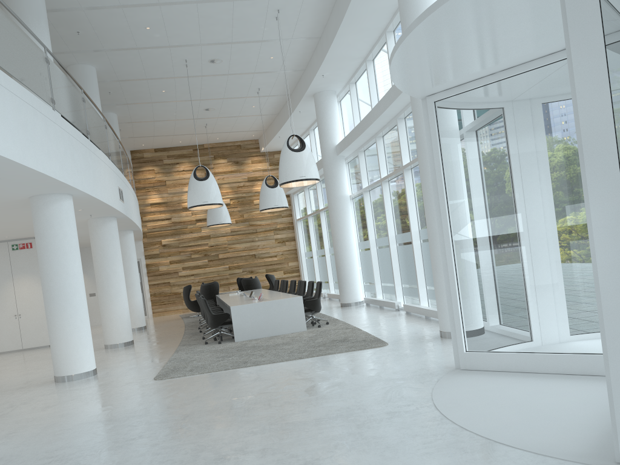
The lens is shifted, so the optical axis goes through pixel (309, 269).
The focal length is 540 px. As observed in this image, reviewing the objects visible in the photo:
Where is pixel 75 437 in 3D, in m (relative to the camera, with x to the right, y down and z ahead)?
(-2.37, 1.70, 5.43)

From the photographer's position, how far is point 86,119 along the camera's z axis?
33.1 ft

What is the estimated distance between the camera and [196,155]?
71.6 feet

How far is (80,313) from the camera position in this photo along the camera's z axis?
897 centimetres

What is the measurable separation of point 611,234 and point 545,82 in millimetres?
2768

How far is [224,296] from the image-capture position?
614 inches

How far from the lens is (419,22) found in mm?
4042

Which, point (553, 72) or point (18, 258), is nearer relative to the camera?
point (553, 72)

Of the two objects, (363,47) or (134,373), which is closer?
(134,373)

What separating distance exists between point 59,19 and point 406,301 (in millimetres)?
9435

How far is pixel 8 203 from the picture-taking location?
30.3 ft

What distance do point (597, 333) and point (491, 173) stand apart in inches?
75.1

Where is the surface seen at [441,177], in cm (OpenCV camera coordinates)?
(148, -104, 603)

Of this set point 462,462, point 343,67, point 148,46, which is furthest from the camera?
point 343,67

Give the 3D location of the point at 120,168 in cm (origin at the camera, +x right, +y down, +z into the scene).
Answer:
(-473, -253, 1339)

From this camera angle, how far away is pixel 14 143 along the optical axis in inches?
255

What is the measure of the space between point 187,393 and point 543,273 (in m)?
4.40

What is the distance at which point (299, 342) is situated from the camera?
31.6 ft

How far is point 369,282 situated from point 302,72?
6.24 m

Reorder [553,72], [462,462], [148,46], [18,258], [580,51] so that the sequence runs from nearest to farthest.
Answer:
1. [580,51]
2. [462,462]
3. [553,72]
4. [148,46]
5. [18,258]

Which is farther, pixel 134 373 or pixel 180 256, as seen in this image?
pixel 180 256

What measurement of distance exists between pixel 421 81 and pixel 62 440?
5.13 meters

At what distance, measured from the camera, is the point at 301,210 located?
22035mm
